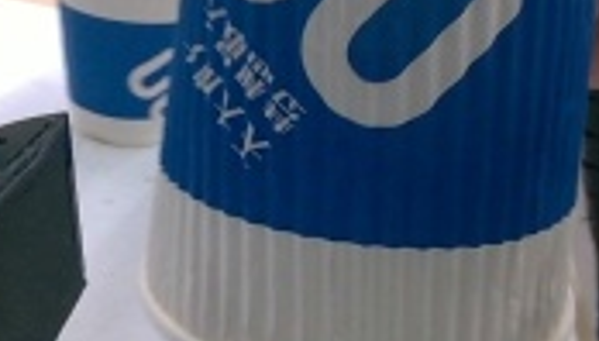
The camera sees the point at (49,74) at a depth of 17 in.
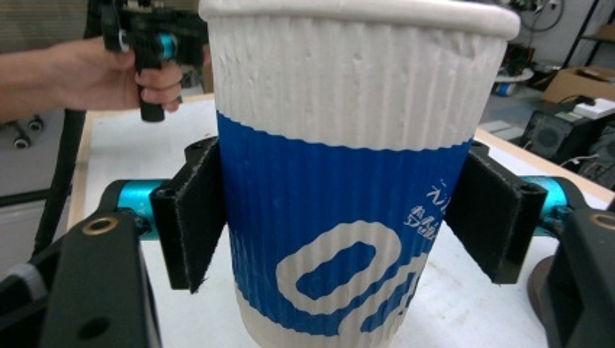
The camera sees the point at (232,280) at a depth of 10 in.
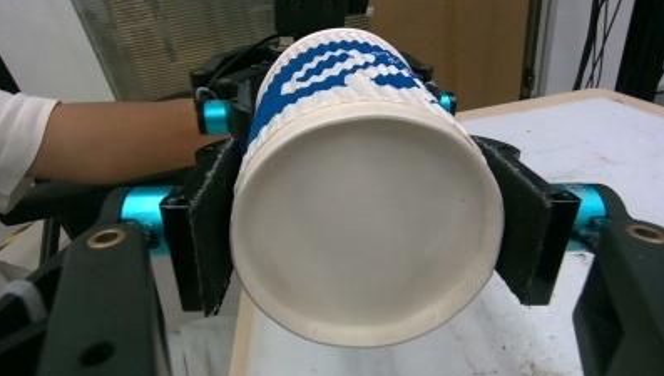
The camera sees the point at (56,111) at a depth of 14 in.
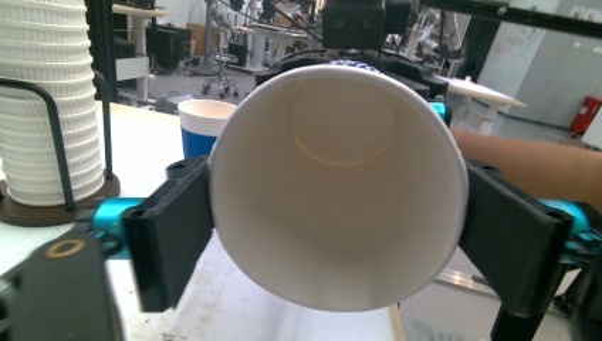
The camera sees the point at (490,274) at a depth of 3 in.
